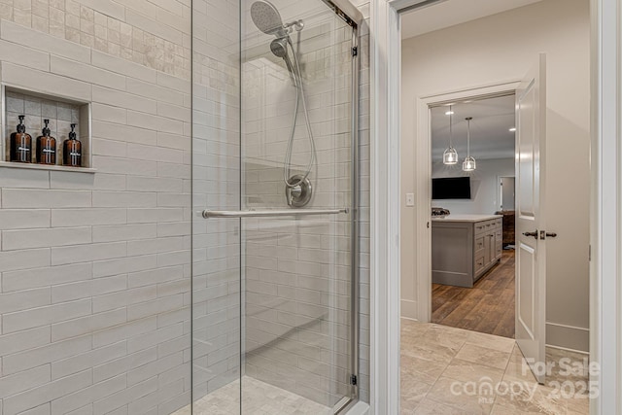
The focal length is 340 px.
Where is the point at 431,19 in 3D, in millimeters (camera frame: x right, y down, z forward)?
(1101, -1706, 3051)

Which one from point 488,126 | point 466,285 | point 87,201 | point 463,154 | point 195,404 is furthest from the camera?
point 463,154

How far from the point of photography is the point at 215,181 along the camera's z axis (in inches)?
46.1

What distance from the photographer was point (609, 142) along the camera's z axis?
1244 millimetres

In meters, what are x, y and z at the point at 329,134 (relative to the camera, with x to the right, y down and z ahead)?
(0.09, -0.35, 1.62)

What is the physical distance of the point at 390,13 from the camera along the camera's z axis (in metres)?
1.67

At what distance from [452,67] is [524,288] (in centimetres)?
202

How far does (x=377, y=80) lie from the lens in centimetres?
167

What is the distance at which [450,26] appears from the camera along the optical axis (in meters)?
3.15

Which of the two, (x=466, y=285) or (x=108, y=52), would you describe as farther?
(x=466, y=285)

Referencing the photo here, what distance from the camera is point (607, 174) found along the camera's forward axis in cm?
125

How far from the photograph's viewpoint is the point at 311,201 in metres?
1.51

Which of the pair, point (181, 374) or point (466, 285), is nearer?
point (181, 374)

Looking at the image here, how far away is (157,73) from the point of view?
1.79 m

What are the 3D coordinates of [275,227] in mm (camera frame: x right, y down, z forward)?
(-141, 81, 1330)

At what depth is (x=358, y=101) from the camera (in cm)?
173

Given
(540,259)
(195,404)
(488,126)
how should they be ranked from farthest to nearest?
1. (488,126)
2. (540,259)
3. (195,404)

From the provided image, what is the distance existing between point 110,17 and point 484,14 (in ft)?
9.62

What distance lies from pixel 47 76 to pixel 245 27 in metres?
0.87

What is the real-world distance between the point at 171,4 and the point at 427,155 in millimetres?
2427

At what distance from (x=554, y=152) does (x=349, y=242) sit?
81.7 inches

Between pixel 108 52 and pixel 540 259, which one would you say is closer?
pixel 108 52

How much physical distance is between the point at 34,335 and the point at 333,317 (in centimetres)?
126
